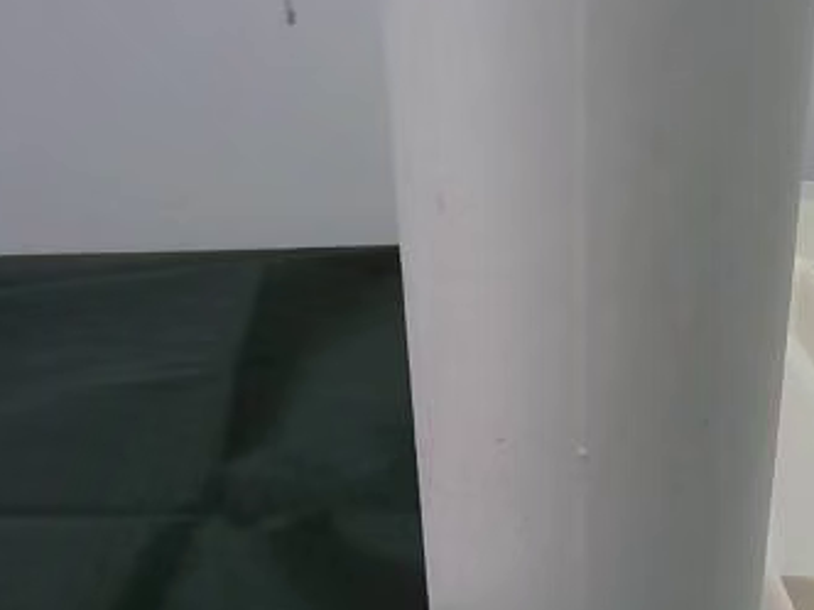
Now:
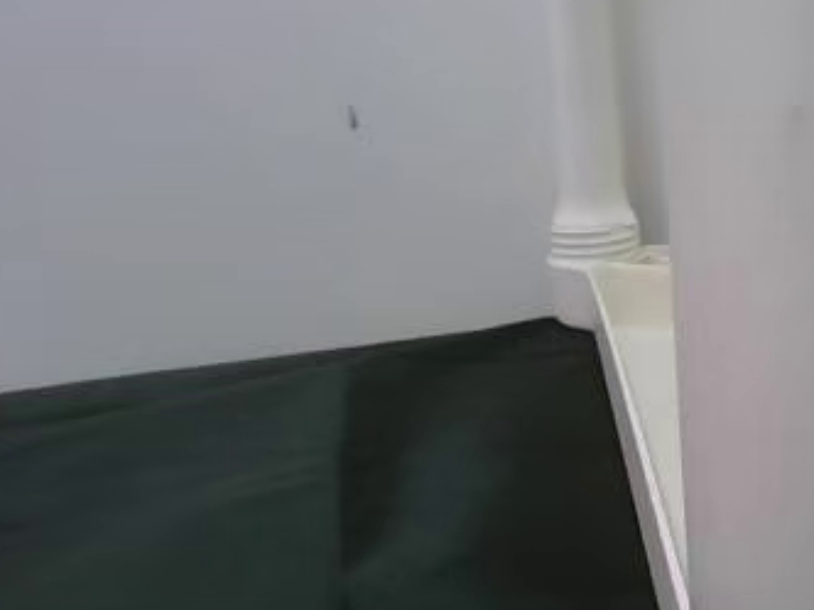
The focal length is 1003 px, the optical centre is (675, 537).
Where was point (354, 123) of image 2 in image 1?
[290, 18]
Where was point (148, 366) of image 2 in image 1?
[59, 249]
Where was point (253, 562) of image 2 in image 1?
[132, 444]
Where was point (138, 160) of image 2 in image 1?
[56, 31]
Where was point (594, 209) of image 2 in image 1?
hidden
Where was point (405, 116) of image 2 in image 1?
[343, 15]
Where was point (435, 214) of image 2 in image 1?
[368, 121]
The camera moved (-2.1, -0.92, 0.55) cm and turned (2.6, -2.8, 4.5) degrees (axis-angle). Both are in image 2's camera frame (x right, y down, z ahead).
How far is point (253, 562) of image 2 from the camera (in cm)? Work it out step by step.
Match in image 1: (132, 444)
Lens distortion: small
Corrected for the turn = (132, 444) rotated by (-2.6, 2.8, -4.5) degrees = (191, 531)
Disparity in x = 191 - 253 = -62 px
Pixels from centre = 191 - 675 = -484 px
Depth = (focal length × move right - pixels from centre × move ahead) / disparity = (1003 × (-2.1) - (-484) × 0.55) / (-62) = (-2106.3 - (-266.2)) / (-62) = -1840.1 / (-62) = 29.7 cm
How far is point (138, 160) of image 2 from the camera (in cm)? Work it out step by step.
Match in image 1: (56, 31)
Lens distortion: small
Corrected for the turn = (56, 31) rotated by (-2.6, 2.8, -4.5) degrees = (99, 146)
Disparity in x = 99 - 138 = -39 px
Pixels from centre = 99 - 675 = -576 px
Depth = (focal length × move right - pixels from centre × move ahead) / disparity = (1003 × (-2.1) - (-576) × 0.55) / (-39) = (-2106.3 - (-316.8)) / (-39) = -1789.5 / (-39) = 45.9 cm
